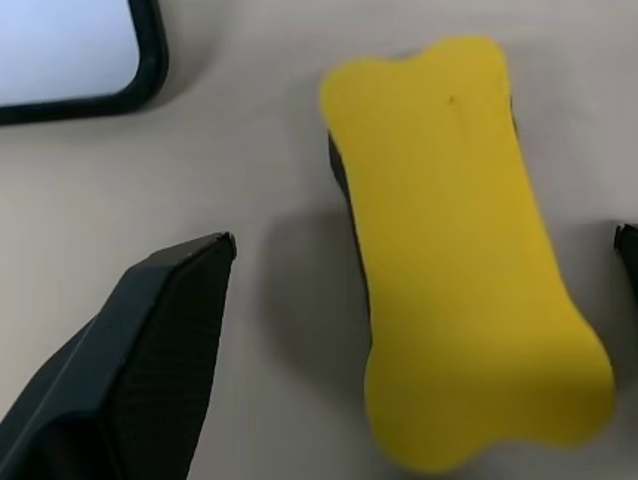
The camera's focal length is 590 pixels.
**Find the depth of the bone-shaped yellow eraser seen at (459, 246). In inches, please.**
3.6

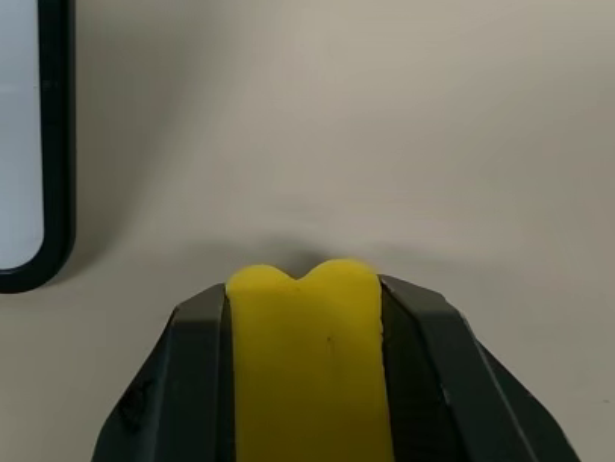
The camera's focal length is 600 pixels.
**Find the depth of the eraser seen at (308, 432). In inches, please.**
3.3

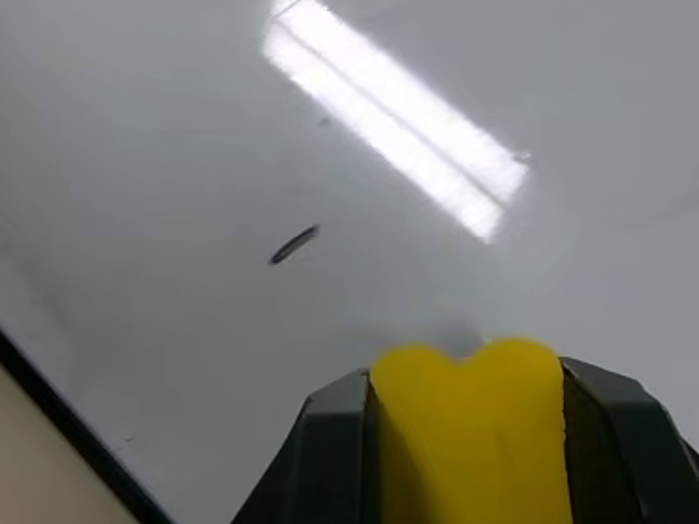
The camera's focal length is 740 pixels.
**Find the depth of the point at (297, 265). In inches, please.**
5.1

